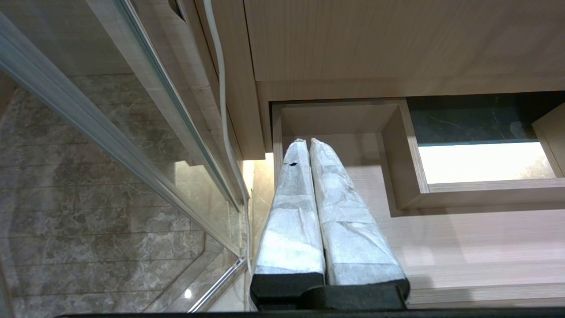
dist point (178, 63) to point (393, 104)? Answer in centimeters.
37.0

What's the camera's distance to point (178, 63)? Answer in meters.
0.302

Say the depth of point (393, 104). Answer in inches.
20.1

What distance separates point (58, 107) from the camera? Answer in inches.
5.5

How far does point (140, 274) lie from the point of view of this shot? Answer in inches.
28.2

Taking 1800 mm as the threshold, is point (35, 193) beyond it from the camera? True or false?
False.

